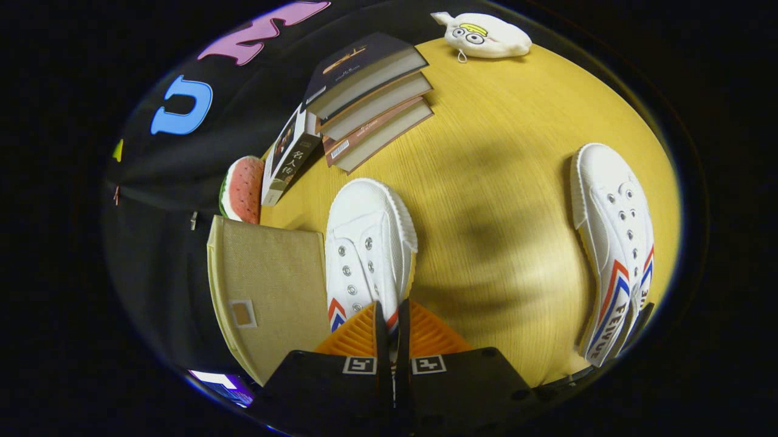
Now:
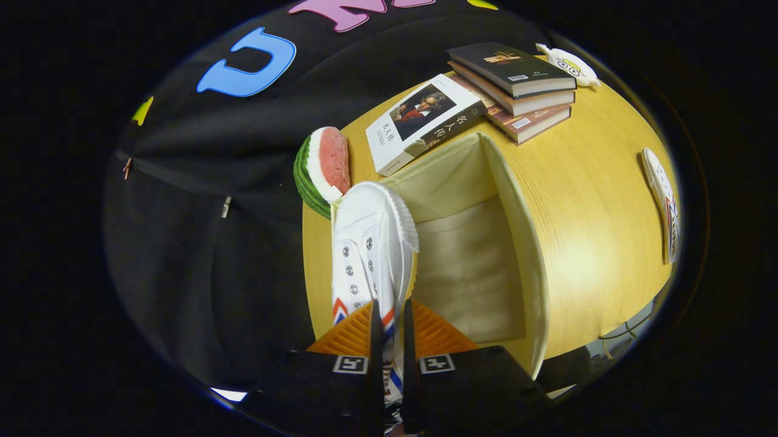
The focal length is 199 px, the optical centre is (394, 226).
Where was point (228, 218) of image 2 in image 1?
[195, 230]
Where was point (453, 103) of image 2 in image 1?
[293, 137]
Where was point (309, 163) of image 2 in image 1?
[225, 195]
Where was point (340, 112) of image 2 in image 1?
[260, 138]
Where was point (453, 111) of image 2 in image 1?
[289, 148]
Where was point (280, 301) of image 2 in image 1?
hidden
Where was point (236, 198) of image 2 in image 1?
[201, 213]
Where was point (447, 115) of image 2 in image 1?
[286, 152]
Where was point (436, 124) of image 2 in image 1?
[281, 163]
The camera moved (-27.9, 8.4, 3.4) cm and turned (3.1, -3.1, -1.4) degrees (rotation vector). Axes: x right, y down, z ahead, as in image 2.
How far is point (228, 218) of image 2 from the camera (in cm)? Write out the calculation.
Match in image 1: (195, 230)
Lens distortion: too large to triangulate
Depth by eye ≈ 69.3 cm
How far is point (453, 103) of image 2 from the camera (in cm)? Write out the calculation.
Match in image 1: (293, 137)
Lens distortion: too large to triangulate
Depth by eye ≈ 29.2 cm
